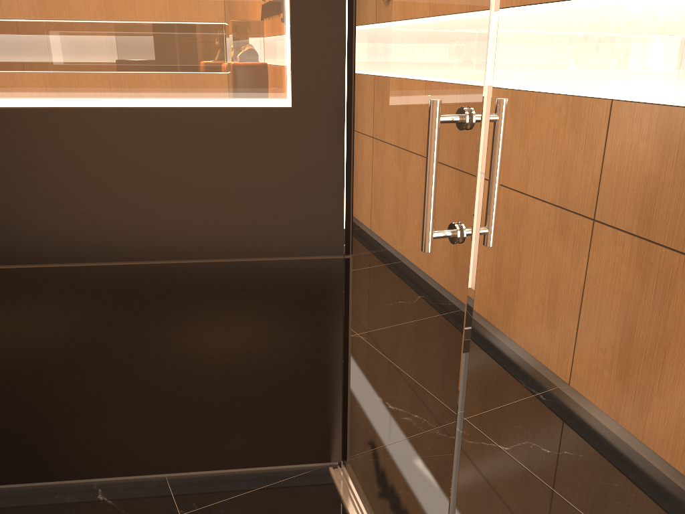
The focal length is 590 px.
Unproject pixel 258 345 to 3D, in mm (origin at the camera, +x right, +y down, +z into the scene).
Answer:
(-310, 328, 2192)

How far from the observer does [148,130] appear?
190 cm

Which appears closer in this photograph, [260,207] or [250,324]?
[260,207]

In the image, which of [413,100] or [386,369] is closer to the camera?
[413,100]

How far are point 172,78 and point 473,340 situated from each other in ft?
7.84

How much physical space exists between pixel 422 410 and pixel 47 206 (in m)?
1.36

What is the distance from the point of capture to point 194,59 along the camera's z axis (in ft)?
6.09

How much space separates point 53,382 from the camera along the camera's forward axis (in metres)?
2.14

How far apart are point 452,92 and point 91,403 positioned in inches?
68.4

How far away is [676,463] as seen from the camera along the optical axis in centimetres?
230

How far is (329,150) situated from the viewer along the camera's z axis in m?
1.99

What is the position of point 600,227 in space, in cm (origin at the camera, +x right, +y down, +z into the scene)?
(112, -13, 258)

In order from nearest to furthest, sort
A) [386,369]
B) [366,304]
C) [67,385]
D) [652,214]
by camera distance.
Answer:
[386,369], [366,304], [67,385], [652,214]

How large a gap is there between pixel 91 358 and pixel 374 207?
1.18 m

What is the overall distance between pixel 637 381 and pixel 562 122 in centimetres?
120

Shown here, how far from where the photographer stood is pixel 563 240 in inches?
111

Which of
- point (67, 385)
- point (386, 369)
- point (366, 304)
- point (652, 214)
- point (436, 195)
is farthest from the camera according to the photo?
point (652, 214)

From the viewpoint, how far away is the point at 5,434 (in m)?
2.19

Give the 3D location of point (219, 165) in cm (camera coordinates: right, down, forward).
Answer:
(-41, -30, 196)

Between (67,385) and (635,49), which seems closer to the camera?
(67,385)

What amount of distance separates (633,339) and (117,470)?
2.14 metres

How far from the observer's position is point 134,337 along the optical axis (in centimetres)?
212

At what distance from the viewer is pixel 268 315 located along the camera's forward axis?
216 centimetres
